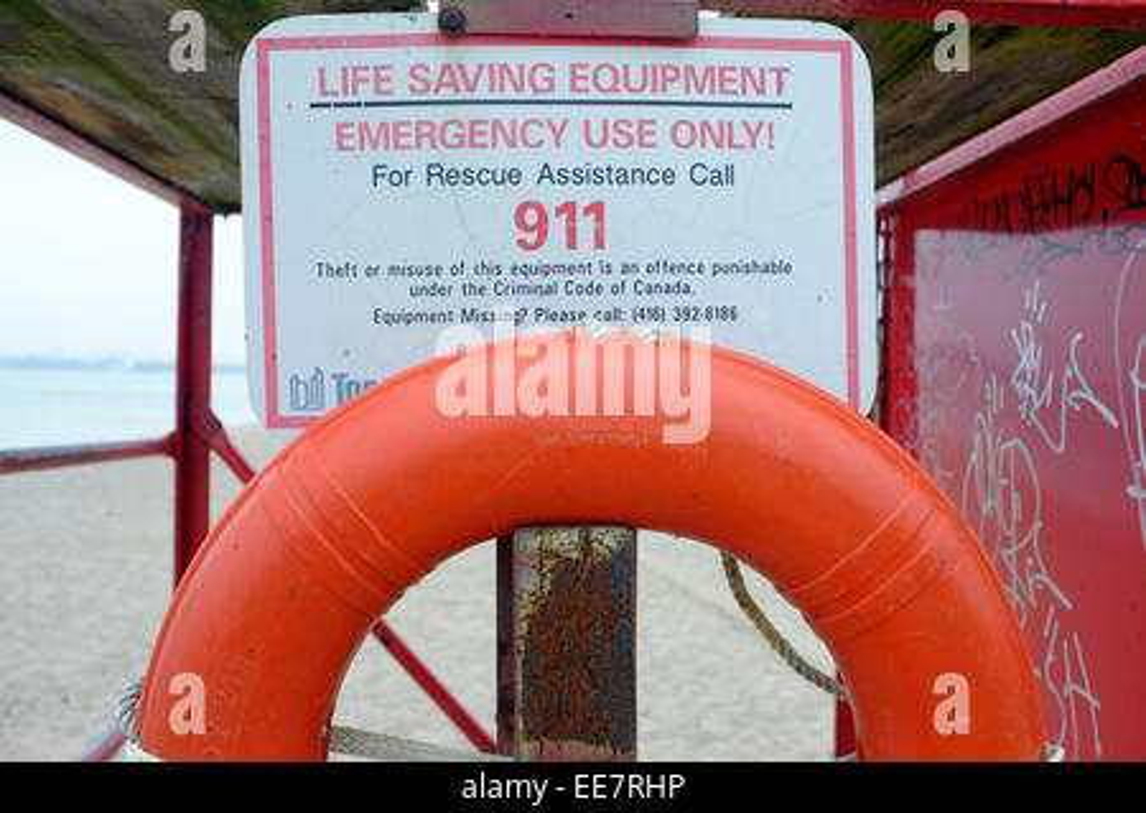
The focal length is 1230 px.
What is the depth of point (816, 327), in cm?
124.7
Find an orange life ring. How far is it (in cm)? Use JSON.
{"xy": [597, 472], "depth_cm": 107.2}
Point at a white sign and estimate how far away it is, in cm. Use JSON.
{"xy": [553, 194], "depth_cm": 123.1}
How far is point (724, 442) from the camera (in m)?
1.07
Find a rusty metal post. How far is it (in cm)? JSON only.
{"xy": [566, 643], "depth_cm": 116.4}
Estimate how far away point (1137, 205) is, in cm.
154.1
